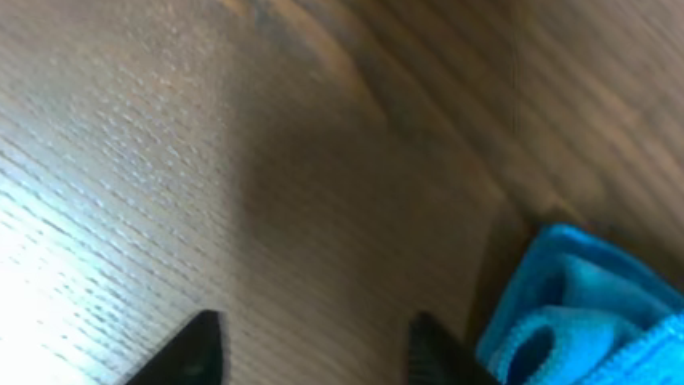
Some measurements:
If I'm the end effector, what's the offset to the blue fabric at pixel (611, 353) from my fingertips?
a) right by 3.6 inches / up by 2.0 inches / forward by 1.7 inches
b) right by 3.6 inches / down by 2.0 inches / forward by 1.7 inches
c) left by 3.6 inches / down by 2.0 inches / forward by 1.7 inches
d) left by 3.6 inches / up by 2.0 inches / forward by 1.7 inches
b
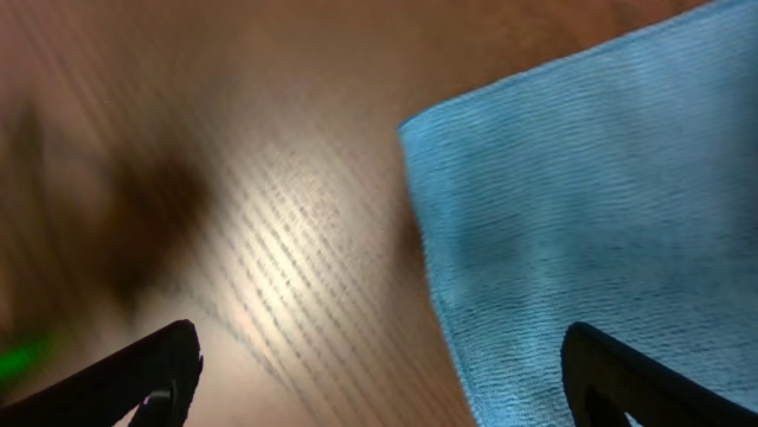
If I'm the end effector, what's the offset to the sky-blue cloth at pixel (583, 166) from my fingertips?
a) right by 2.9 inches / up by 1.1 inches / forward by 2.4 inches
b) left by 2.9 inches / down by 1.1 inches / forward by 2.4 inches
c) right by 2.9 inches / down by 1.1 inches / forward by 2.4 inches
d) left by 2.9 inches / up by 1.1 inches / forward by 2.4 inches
a
